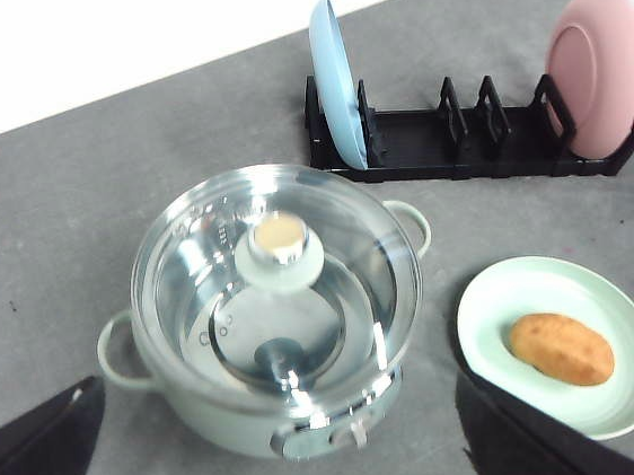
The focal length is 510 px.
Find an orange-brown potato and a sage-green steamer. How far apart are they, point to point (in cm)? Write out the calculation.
Orange-brown potato: at (562, 349), depth ≈ 49.2 cm
Sage-green steamer: at (201, 420), depth ≈ 42.0 cm
Difference across the image ≈ 33.6 cm
Depth difference = 49.2 - 42.0 = 7.2 cm
Distance = √(difference across the image² + depth difference²) = √(33.6² + 7.2²) = 34.4 cm
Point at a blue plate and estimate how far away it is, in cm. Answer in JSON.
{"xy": [336, 77], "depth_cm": 52.4}
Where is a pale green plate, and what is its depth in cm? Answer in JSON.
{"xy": [499, 304], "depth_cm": 57.7}
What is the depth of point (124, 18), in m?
0.70
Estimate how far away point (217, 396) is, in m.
0.37
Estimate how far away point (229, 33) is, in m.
0.81
